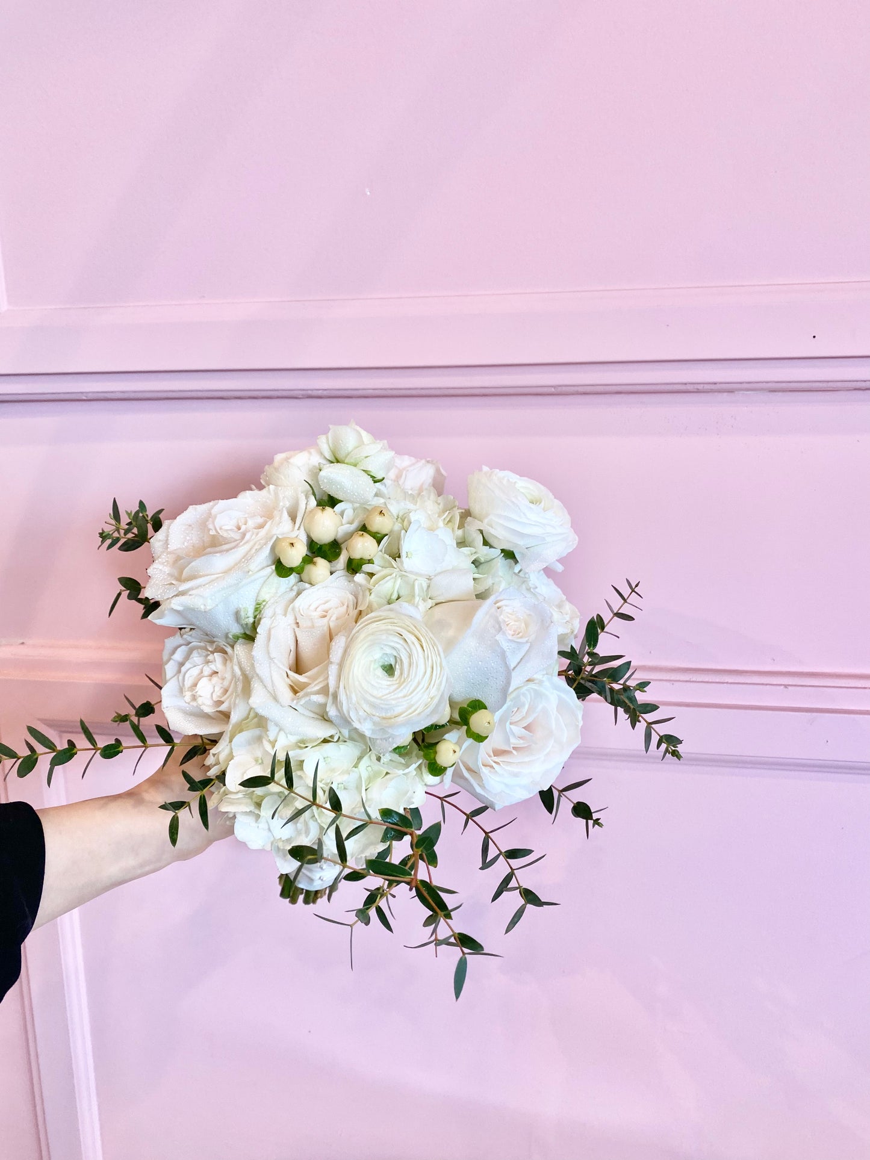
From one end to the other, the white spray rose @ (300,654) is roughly 8 centimetres.
